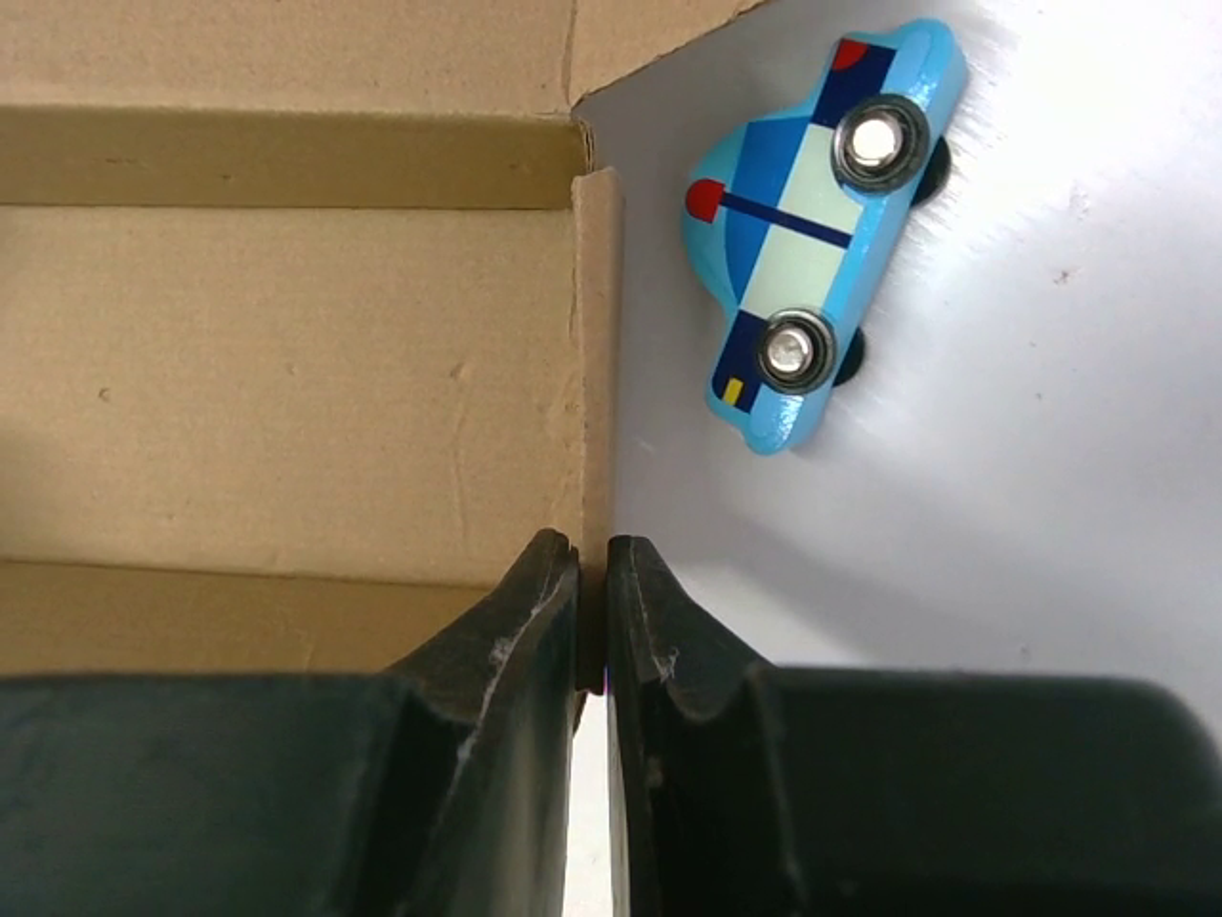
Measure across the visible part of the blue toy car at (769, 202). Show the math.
Actual span ≈ 4.2 cm
Opposite edges: (694, 170), (888, 254)
Span in pixels = √((888 − 694)² + (254 − 170)²) = 211 px
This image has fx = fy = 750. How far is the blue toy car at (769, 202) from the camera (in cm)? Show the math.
Depth = focal length × actual span ÷ span in pixels = 750 × 4.2 ÷ 211 = 14.9 cm
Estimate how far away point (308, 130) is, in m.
0.12
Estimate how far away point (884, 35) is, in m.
0.13
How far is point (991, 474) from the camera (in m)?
0.15
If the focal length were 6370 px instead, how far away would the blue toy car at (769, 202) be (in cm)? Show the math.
Depth = focal length × actual span ÷ span in pixels = 6370 × 4.2 ÷ 211 = 126.8 cm
